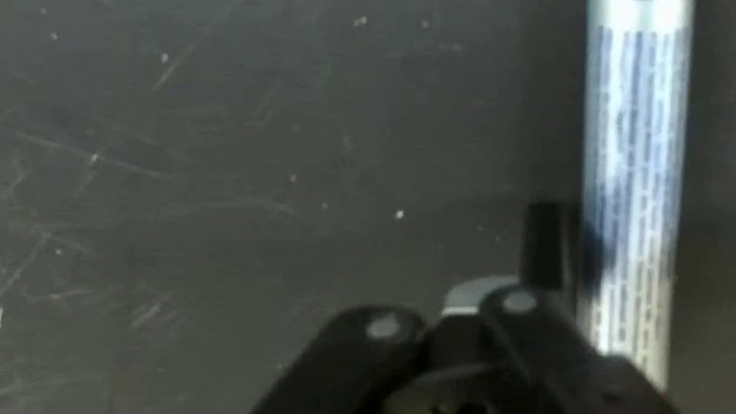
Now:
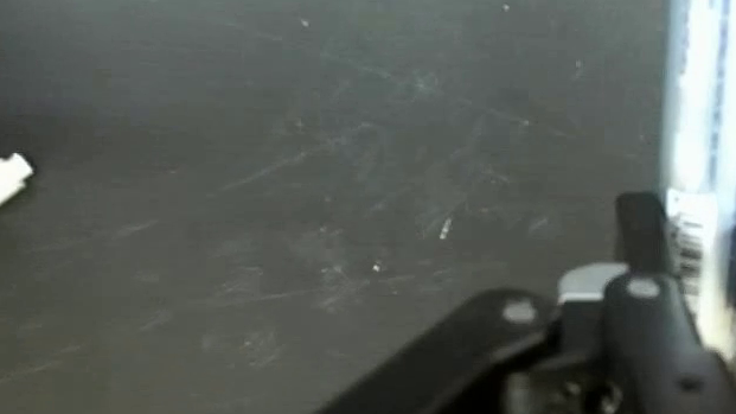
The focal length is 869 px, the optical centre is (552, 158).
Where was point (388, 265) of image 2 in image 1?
out of view
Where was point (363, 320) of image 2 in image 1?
out of view
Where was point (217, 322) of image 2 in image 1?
out of view
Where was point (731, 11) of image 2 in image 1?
moved
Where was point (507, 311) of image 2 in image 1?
on the gripper
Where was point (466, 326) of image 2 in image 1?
on the gripper
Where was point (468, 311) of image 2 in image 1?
on the gripper
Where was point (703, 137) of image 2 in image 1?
moved
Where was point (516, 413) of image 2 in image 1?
on the gripper
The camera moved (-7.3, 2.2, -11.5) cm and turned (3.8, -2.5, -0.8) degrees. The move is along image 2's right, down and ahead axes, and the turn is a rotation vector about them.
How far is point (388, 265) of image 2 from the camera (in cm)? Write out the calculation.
In image 1: out of view, so can't triangulate
Depth ≈ 30.8 cm
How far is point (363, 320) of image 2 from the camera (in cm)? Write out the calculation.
In image 1: out of view, so can't triangulate
Depth ≈ 31.6 cm
